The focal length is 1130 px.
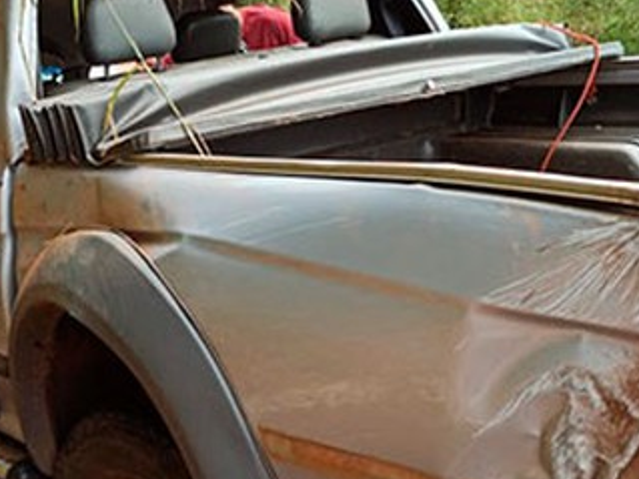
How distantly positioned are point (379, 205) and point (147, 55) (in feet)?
4.69

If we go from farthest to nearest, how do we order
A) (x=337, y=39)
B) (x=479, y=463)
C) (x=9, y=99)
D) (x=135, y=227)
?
(x=337, y=39)
(x=9, y=99)
(x=135, y=227)
(x=479, y=463)

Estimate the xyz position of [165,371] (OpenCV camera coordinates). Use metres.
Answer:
(-0.31, 0.27, 2.27)

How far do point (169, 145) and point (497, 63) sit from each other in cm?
114

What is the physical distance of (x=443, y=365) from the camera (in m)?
1.85

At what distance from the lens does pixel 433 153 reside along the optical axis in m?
3.66

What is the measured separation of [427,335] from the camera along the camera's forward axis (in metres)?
1.88

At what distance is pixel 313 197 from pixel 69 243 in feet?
2.45

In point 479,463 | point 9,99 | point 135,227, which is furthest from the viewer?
point 9,99

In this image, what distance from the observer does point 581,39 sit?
368cm

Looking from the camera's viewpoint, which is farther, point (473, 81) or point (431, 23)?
point (431, 23)

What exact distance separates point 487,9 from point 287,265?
901cm

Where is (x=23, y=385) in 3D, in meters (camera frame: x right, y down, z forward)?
(-0.75, 0.37, 2.85)

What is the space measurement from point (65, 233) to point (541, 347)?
1.33m

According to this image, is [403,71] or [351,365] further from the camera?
[403,71]

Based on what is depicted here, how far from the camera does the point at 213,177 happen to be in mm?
2323

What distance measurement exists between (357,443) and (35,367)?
44.7 inches

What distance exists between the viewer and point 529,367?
1785 mm

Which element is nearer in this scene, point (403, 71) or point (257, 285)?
point (257, 285)

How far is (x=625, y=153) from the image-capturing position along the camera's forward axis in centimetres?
321

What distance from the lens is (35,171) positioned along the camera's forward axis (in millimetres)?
2841

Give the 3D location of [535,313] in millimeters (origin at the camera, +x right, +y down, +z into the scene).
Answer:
(338, 116, 1783)

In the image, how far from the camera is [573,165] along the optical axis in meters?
3.37
